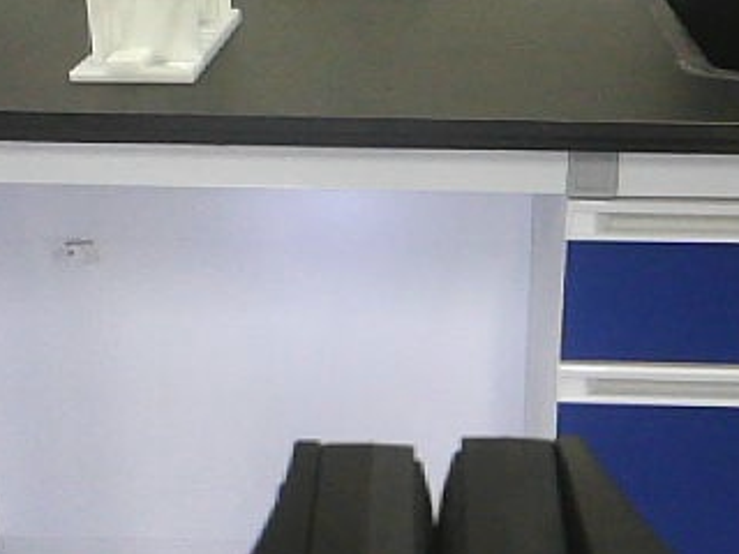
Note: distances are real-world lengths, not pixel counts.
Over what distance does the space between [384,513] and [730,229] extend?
2.731ft

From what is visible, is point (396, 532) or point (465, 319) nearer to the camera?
point (396, 532)

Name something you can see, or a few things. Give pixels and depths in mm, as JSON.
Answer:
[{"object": "rack", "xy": [155, 1], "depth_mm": 943}]

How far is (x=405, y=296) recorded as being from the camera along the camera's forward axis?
1.341m

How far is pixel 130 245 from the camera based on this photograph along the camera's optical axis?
1341mm

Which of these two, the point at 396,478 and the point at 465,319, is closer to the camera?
the point at 396,478

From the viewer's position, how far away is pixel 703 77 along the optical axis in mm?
936

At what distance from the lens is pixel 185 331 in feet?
4.538

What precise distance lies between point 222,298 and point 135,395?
0.178 meters

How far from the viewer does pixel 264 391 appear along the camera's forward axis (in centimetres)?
141.1

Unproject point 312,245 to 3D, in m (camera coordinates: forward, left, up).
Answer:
(1.323, 0.065, 0.036)

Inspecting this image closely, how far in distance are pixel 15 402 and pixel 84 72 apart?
633 mm

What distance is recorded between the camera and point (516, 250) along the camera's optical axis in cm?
130.3

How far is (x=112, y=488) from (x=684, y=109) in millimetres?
936

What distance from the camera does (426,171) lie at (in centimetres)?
86.9

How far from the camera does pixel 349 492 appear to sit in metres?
0.103

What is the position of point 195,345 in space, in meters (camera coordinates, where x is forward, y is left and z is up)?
(1.391, 0.208, -0.081)

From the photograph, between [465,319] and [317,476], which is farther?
[465,319]
